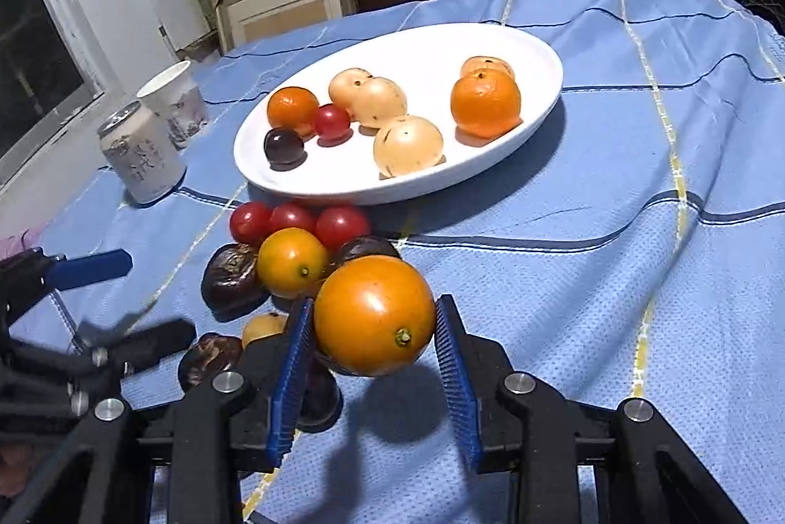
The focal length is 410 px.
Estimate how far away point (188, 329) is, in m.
0.16
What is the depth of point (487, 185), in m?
0.24
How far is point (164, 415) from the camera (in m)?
0.07
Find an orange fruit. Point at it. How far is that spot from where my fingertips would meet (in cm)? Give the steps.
Where the fingertips would meet: at (379, 315), depth ≈ 12.9 cm
Orange fruit: at (374, 315), depth ≈ 11.0 cm
Ahead = object depth - fingertip depth = 11.0 - 12.9 = -1.9 cm
Right of the fingertips ≈ -0.2 cm
Down from the fingertips ≈ -0.6 cm
Distance = √(ahead² + right² + down²) = √((-1.9)² + (-0.2)² + (-0.6)²) = 2.0 cm
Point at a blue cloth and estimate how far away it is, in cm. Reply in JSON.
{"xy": [670, 348], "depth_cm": 12.6}
